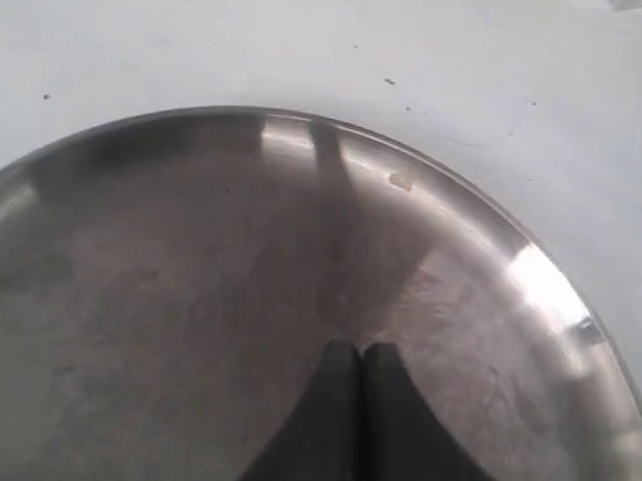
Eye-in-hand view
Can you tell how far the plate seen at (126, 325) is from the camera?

About 215mm

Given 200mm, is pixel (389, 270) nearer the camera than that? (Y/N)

N

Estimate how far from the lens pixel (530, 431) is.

About 235mm

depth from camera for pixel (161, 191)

About 241mm

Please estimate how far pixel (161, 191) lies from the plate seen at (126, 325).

About 51mm

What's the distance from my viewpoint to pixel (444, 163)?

About 292mm

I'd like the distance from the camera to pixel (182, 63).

About 281mm

